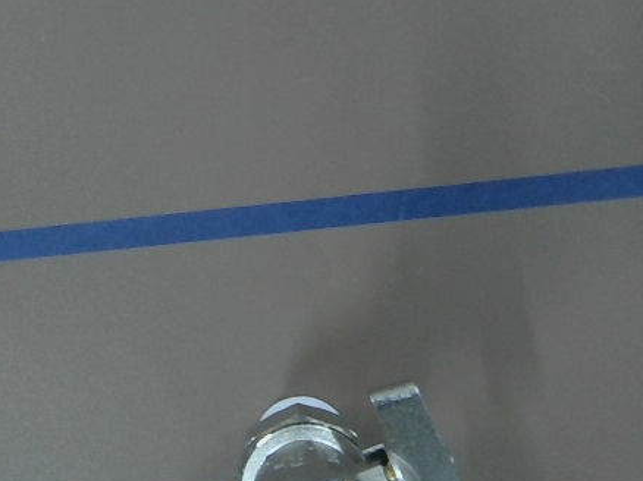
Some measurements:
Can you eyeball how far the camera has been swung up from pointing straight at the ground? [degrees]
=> 9
